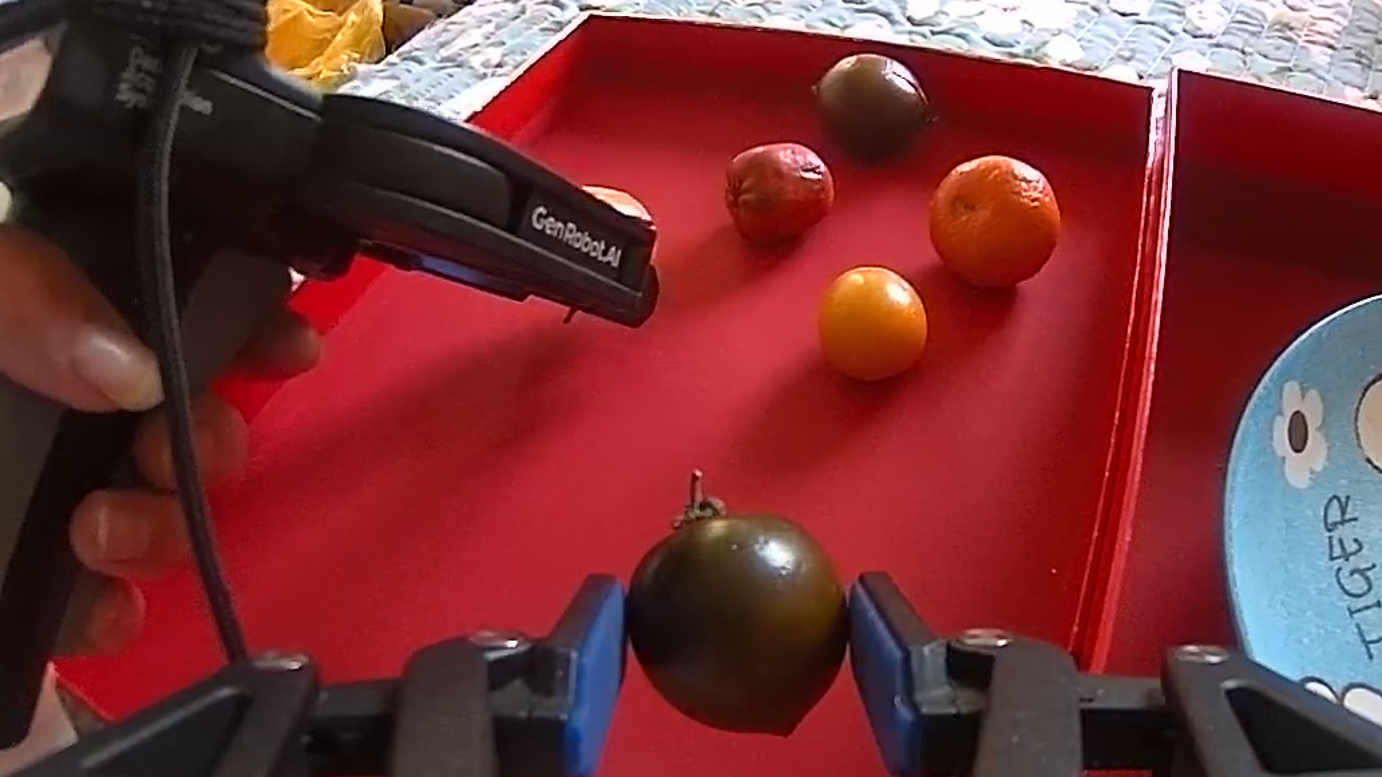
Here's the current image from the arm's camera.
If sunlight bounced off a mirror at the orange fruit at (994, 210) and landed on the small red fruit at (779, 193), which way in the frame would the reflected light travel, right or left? Left
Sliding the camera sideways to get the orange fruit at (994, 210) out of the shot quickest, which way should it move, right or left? Left
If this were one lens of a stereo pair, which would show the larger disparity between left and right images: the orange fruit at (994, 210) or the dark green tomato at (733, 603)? The dark green tomato
